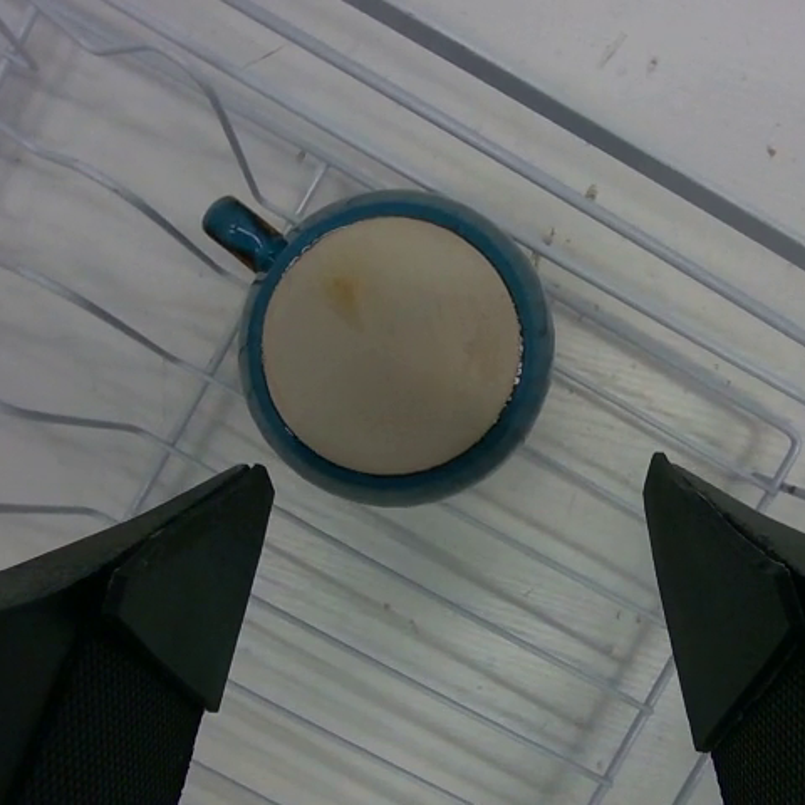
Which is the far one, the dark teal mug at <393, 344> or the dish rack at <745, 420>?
I think the dish rack.
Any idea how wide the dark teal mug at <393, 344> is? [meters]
0.08 meters
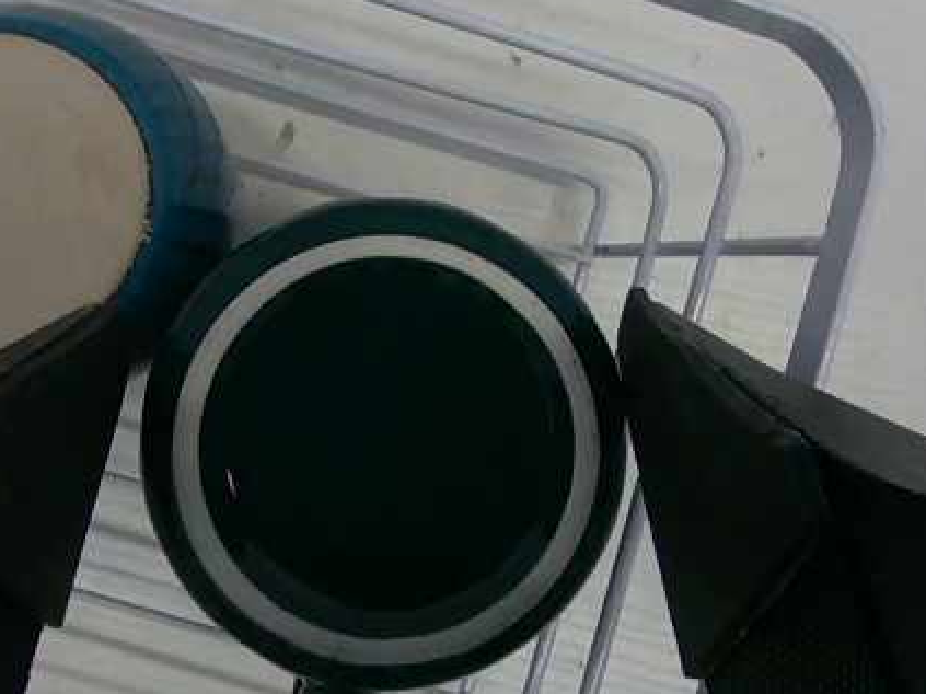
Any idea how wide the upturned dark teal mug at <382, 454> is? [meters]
0.08 meters
